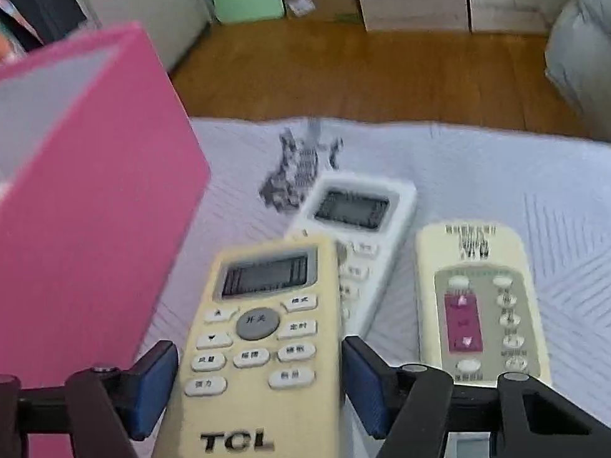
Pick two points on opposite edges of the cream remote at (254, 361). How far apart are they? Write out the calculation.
Actual size: about 4.4 cm
Edge pixels: (180, 362), (340, 360)
Size in the image = sqrt((340 - 180)^2 + (362 - 360)^2) = 160 px
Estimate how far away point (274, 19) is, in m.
2.129
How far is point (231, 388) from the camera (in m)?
0.116
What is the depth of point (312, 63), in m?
1.753
